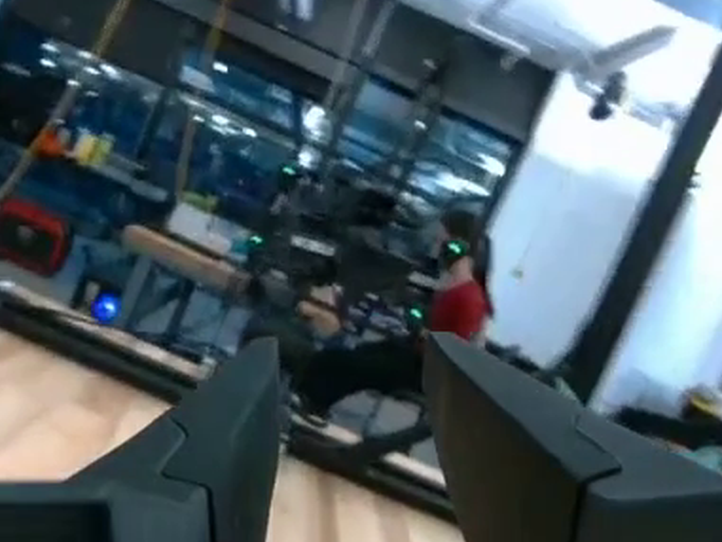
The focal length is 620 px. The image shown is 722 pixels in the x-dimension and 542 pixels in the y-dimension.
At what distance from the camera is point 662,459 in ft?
0.219

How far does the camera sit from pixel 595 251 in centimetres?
457.3

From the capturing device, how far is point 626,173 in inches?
182.51

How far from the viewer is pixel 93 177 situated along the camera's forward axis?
3.768m

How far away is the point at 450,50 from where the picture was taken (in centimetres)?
458.4

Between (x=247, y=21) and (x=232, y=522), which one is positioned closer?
(x=232, y=522)

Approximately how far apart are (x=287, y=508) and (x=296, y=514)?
0.011m

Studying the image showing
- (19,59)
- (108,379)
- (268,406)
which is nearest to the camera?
(268,406)

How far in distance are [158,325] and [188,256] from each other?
0.803 metres

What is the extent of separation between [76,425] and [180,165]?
374.6 centimetres

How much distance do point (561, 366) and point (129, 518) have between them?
2.666 ft

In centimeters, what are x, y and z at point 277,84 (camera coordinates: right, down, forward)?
(-60.2, -132.5, 428.3)

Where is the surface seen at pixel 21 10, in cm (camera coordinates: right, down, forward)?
(-226.9, -174.4, 381.0)

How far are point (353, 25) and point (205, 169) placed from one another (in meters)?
1.525

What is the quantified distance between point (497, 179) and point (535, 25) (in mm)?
1102

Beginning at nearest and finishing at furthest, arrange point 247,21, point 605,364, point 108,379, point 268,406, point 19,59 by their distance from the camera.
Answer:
point 268,406 < point 108,379 < point 605,364 < point 19,59 < point 247,21

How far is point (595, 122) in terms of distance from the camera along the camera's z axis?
182.10 inches

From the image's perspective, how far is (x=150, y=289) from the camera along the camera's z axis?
2194 mm

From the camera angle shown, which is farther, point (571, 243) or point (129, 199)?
point (571, 243)

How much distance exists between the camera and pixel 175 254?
1.953 meters

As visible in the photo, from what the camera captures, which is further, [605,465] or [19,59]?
[19,59]

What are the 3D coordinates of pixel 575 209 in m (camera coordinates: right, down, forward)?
(1.517, -0.446, 4.589)

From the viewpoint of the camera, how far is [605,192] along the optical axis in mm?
4615
